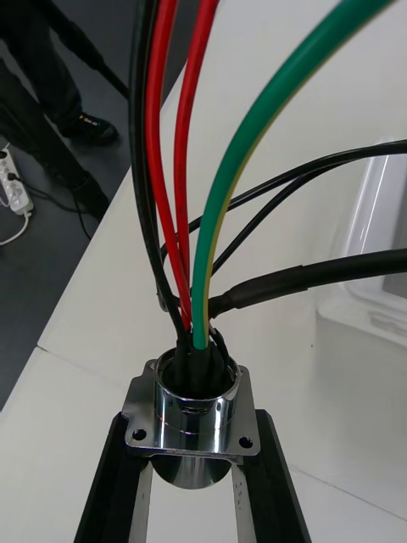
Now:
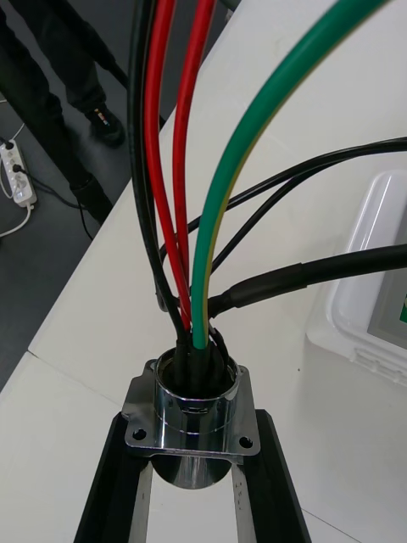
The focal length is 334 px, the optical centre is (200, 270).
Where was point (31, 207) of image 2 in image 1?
[29, 214]
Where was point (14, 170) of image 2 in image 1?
[9, 178]
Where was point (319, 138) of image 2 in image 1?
[315, 115]
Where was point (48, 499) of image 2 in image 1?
[68, 491]
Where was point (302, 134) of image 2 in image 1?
[297, 112]
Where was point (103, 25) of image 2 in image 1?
[88, 28]
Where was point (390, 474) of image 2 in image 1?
out of view
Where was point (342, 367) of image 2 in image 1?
[355, 339]
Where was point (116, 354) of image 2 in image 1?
[126, 342]
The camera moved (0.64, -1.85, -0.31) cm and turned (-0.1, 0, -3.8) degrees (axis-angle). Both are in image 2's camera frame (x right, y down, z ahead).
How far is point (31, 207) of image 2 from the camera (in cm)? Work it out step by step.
In image 1: (29, 214)
Lens distortion: small
Corrected for the turn = (29, 214) rotated by (0.1, 0, 3.8) degrees = (33, 202)
Parallax in y = 202 - 207 = -5 px, too small to triangulate
Depth ~ 124.8 cm
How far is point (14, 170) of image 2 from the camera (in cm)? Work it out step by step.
In image 1: (9, 178)
Lens distortion: small
Corrected for the turn = (9, 178) rotated by (0.1, 0, 3.8) degrees = (15, 165)
Parallax in y = 165 - 170 = -5 px, too small to triangulate
Depth ~ 122.4 cm
